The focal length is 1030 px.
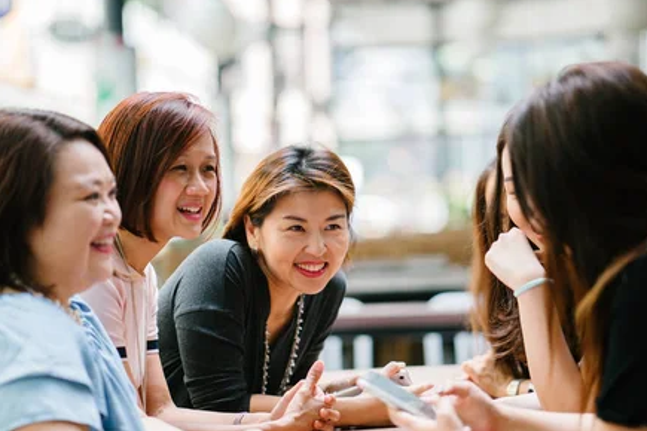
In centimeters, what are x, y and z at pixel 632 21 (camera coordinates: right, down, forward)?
(321, -201, 1076)

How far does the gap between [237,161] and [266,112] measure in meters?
1.71

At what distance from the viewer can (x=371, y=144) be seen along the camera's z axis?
21.5 metres

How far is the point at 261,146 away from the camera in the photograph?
1631cm

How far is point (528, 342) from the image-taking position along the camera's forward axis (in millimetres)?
2109

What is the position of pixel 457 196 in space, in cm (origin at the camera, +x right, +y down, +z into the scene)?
(274, -38, 2111)

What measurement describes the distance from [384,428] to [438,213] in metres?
19.0

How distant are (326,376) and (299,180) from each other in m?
0.63

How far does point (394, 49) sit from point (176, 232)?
19.8 metres

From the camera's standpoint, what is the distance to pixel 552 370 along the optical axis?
6.73 ft

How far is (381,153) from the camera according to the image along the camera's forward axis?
2157cm

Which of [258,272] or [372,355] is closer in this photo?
[258,272]

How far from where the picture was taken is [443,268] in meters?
10.2

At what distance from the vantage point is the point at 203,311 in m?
2.39

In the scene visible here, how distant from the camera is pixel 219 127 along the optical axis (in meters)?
2.30

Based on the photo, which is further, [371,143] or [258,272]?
[371,143]

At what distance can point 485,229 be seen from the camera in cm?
261

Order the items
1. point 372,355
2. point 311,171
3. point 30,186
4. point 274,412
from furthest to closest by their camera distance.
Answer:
point 372,355 → point 311,171 → point 274,412 → point 30,186

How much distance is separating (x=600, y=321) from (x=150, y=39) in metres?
11.5

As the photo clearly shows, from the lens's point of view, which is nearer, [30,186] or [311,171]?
[30,186]

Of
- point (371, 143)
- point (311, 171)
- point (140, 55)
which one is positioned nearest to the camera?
point (311, 171)

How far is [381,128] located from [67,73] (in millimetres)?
11714

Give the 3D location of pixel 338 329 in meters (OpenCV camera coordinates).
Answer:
(0.07, 0.50, 4.56)
